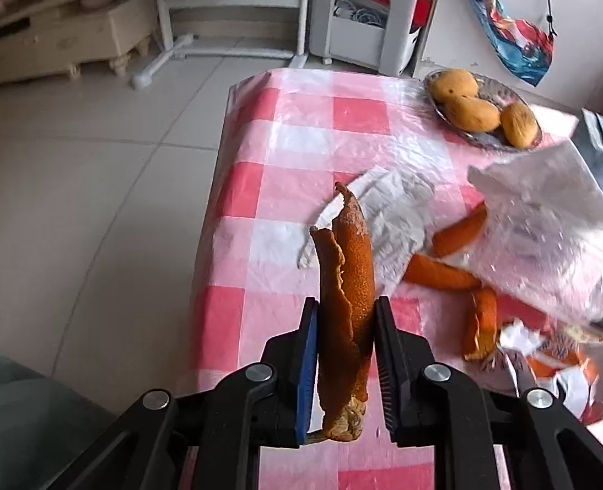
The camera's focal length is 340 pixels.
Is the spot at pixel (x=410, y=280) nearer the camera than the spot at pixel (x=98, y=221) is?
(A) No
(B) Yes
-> (B)
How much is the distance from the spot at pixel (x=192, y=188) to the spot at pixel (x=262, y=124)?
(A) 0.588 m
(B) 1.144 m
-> (A)
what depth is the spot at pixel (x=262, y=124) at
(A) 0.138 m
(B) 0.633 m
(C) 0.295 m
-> (C)
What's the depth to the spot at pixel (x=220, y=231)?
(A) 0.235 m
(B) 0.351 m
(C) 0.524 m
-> (A)
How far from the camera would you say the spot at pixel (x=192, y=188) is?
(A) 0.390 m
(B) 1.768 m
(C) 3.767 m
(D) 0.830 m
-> (D)
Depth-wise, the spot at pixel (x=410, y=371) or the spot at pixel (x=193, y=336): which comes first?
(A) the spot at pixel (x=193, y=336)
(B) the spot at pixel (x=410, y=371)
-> (B)
